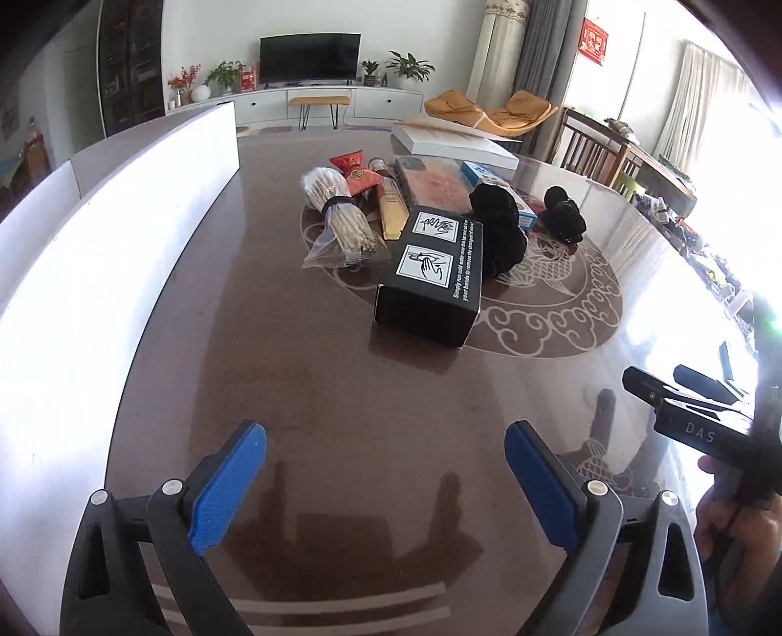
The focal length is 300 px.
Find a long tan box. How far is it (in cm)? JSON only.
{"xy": [391, 211], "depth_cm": 26.3}
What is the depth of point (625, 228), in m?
0.421
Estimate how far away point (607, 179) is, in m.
1.496
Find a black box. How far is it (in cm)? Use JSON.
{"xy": [430, 279], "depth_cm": 17.0}
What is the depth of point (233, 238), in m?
0.230
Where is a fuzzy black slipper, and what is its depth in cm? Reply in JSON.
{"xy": [499, 230], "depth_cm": 21.9}
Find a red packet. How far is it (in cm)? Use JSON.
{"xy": [355, 169], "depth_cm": 27.6}
